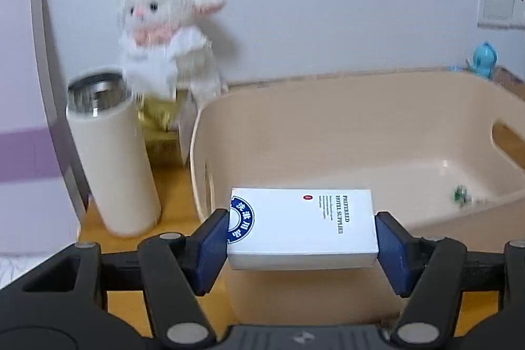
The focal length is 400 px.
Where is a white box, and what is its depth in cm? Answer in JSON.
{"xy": [303, 225], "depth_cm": 13.8}
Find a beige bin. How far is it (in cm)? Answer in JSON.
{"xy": [409, 97], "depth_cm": 40.7}
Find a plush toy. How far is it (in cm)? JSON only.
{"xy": [166, 29], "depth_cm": 49.6}
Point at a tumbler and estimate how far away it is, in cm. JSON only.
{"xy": [113, 150], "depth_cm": 30.5}
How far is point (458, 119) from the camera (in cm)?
41.8
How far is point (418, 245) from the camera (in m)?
0.11
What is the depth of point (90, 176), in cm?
31.6
